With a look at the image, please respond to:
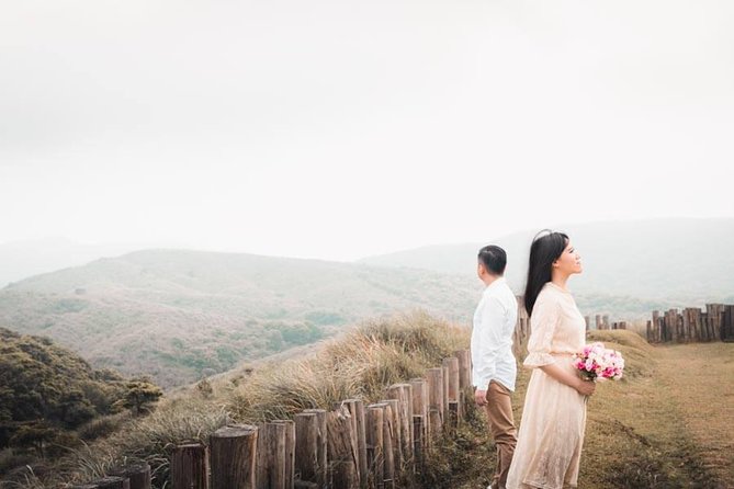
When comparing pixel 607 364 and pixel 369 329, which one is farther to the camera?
pixel 369 329

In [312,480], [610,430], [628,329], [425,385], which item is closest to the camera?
[312,480]

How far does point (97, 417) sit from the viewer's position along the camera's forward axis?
1670cm

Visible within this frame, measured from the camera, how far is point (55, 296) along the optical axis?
4234cm

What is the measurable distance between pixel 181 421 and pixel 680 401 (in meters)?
7.45

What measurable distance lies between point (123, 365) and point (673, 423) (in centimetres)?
2669

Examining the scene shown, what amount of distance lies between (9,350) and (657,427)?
19.1 meters

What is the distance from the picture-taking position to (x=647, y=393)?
31.2 feet

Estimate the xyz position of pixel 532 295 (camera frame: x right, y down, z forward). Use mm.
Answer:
(1150, 354, 3975)

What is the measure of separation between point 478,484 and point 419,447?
2.16ft

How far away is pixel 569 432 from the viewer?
381 cm

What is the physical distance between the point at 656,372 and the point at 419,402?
25.8 ft

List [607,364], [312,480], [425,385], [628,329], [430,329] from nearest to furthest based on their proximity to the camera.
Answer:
[607,364]
[312,480]
[425,385]
[430,329]
[628,329]

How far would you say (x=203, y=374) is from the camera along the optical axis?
25812 mm

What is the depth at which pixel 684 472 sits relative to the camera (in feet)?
18.6

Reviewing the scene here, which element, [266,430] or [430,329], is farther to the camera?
[430,329]

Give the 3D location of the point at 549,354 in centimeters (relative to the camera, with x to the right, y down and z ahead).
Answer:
(120, 73, 377)

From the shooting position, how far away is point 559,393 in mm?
3826

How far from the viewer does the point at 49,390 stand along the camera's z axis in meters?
17.4

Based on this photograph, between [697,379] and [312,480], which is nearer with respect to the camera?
[312,480]

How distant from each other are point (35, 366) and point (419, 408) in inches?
660

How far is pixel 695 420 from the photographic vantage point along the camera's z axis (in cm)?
770

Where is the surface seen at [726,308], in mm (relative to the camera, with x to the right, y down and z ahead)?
(10712, 1911, 17047)
